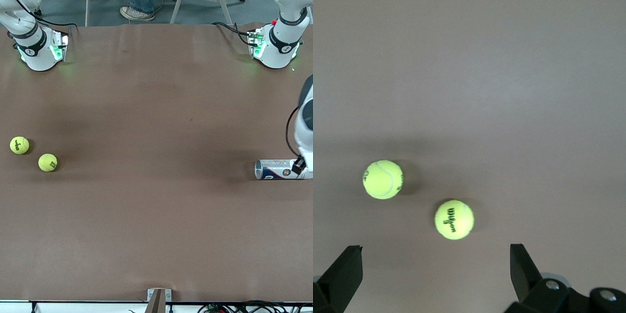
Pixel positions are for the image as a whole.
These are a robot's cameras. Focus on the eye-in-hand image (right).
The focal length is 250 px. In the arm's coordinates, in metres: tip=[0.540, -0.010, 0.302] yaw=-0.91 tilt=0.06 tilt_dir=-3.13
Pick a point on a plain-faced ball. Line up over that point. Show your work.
Plain-faced ball: at (382, 179)
Spot straight below the gripper: (451, 163)
Offset right in the picture ≈ -0.110 m
Offset up in the picture ≈ -0.016 m
Picture right, in the arm's axes = (cos(yaw), sin(yaw)) = (cos(-0.91), sin(-0.91)) = (0.614, -0.790)
Picture up, in the arm's axes = (-sin(yaw), cos(yaw)) = (0.790, 0.614)
Move = offset right × picture right + offset up × picture up = -0.110 × (0.614, -0.790) + (-0.016) × (0.790, 0.614) = (-0.080, 0.077) m
Target = tip + move = (0.540, -0.010) + (-0.080, 0.077) = (0.460, 0.067) m
Distance to move = √((-0.080)² + 0.077²) = 0.111 m
Lined up already (within 0.02 m)? 0.111 ≥ 0.02, so no
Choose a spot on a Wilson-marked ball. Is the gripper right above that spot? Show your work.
Wilson-marked ball: at (454, 220)
Spot straight below the gripper: (451, 163)
Offset right in the picture ≈ 0.007 m
Offset up in the picture ≈ -0.089 m
Picture right, in the arm's axes = (cos(yaw), sin(yaw)) = (cos(-0.91), sin(-0.91)) = (0.614, -0.790)
Picture up, in the arm's axes = (-sin(yaw), cos(yaw)) = (0.790, 0.614)
Move = offset right × picture right + offset up × picture up = 0.007 × (0.614, -0.790) + (-0.089) × (0.790, 0.614) = (-0.066, -0.060) m
Target = tip + move = (0.540, -0.010) + (-0.066, -0.060) = (0.474, -0.070) m
Distance to move = √((-0.066)² + (-0.060)²) = 0.089 m
Lined up (within 0.02 m)? 0.089 ≥ 0.02, so no
